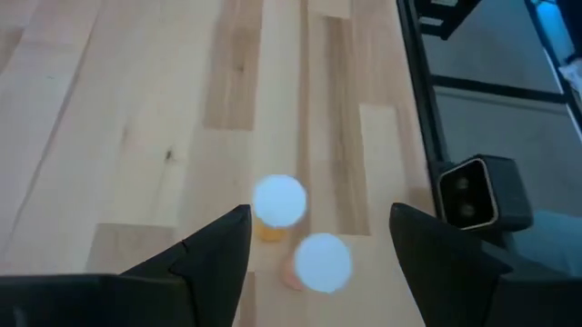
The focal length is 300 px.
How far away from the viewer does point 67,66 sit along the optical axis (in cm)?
21.7

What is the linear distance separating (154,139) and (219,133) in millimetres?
45

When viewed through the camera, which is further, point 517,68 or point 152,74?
point 517,68

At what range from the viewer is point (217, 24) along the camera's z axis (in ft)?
0.847

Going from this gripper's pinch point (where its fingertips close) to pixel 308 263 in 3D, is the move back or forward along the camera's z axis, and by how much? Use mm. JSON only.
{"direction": "forward", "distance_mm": 23}

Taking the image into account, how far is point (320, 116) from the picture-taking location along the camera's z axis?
23.9 centimetres

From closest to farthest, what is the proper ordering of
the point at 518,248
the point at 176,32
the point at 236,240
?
the point at 236,240 < the point at 518,248 < the point at 176,32

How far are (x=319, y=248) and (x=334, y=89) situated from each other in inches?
6.20

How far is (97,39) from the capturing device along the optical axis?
0.759 feet

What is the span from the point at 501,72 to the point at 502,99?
0.604 ft

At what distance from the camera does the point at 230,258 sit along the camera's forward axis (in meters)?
0.081

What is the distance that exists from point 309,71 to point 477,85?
1.506m

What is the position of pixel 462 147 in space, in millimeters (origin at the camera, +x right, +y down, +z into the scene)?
(726, -81, 1261)

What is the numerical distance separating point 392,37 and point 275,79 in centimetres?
13.4

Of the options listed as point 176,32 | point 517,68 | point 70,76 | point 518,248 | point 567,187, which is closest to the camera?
point 518,248

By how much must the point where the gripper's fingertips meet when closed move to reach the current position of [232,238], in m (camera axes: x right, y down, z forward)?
(-0.027, 0.001, -0.028)

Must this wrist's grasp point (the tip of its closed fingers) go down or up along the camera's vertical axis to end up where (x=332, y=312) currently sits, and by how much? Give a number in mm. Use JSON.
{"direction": "down", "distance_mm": 72}

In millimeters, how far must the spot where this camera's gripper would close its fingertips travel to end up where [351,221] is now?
106

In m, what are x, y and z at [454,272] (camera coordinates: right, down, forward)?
(0.038, 0.025, 0.070)

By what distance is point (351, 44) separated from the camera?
0.277 m

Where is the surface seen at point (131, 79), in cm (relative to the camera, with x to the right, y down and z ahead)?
(-12.4, -6.6, 22.2)

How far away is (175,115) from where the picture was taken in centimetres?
21.7

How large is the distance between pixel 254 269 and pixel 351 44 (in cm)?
21.8

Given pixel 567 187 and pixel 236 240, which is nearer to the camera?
pixel 236 240

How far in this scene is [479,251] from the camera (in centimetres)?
6.7

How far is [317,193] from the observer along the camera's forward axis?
0.696ft

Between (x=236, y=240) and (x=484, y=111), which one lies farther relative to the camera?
(x=484, y=111)
